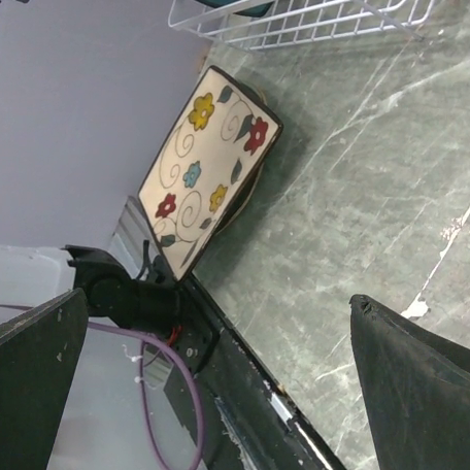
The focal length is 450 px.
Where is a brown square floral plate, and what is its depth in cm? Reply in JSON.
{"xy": [226, 131], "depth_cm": 52.3}
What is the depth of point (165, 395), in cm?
54.8
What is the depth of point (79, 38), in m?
0.656
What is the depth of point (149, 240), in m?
0.679
